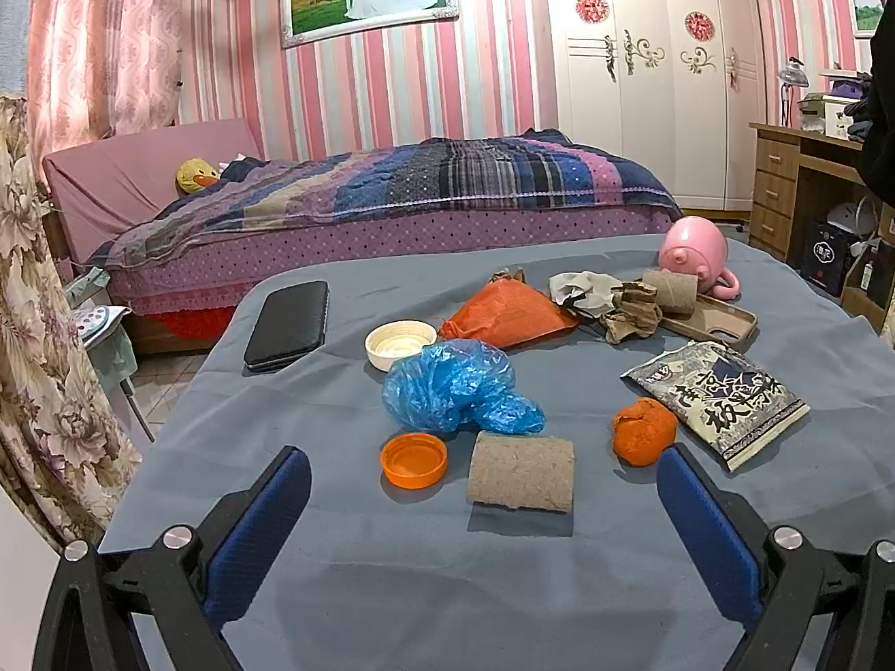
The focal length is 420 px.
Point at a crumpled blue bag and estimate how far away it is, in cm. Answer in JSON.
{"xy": [454, 386], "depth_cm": 25.0}
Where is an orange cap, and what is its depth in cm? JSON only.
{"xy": [414, 459], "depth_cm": 24.5}
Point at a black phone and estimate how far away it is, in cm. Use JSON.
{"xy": [288, 325], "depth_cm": 39.2}
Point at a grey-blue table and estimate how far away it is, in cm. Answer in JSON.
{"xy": [482, 614], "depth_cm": 15.9}
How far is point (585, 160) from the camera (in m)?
1.20
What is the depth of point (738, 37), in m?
1.91
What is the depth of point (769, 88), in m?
2.05
